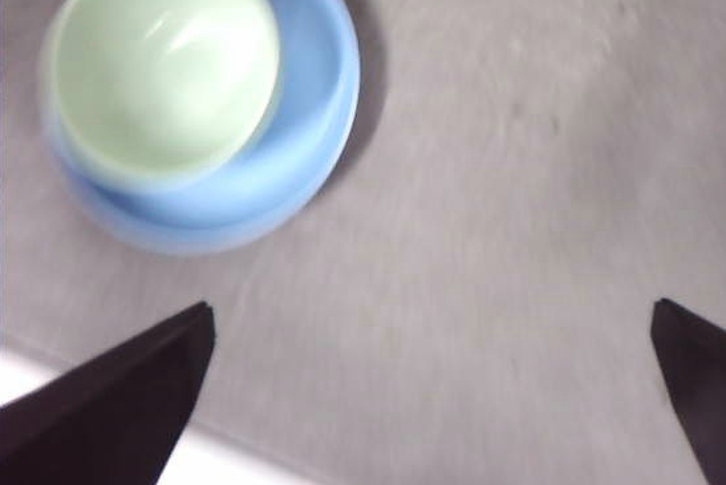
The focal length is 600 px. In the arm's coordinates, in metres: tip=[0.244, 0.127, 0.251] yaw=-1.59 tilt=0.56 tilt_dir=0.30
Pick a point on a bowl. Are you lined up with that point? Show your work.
Bowl: at (161, 52)
Spot straight below the gripper: (507, 290)
Offset right in the image ≈ -0.207 m
Offset up in the image ≈ 0.140 m
Image right, in the arm's axes = (cos(yaw), sin(yaw)) = (cos(-1.59), sin(-1.59)) = (-0.019, -1.000)
Image up, in the arm's axes = (-sin(yaw), cos(yaw)) = (1.000, -0.019)
Move = offset right * image right + offset up * image up = -0.207 * (-0.019, -1.000) + 0.140 * (1.000, -0.019) = (0.144, 0.204) m
Target = tip + move = (0.244, 0.127) + (0.144, 0.204) = (0.388, 0.331) m
Length of the move = sqrt(0.144^2 + 0.204^2) = 0.250 m
Lined up (within 0.02 m)? 0.250 >= 0.02, so no
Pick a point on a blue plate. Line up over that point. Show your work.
Blue plate: at (250, 197)
Spot straight below the gripper: (507, 290)
Offset right in the image ≈ -0.152 m
Offset up in the image ≈ 0.053 m
Image right, in the arm's axes = (cos(yaw), sin(yaw)) = (cos(-1.59), sin(-1.59)) = (-0.019, -1.000)
Image up, in the arm's axes = (-sin(yaw), cos(yaw)) = (1.000, -0.019)
Move = offset right * image right + offset up * image up = -0.152 * (-0.019, -1.000) + 0.053 * (1.000, -0.019) = (0.056, 0.151) m
Target = tip + move = (0.244, 0.127) + (0.056, 0.151) = (0.300, 0.278) m
Length of the move = sqrt(0.056^2 + 0.151^2) = 0.161 m
Lined up to begin with (within 0.02 m)? 0.161 >= 0.02, so no
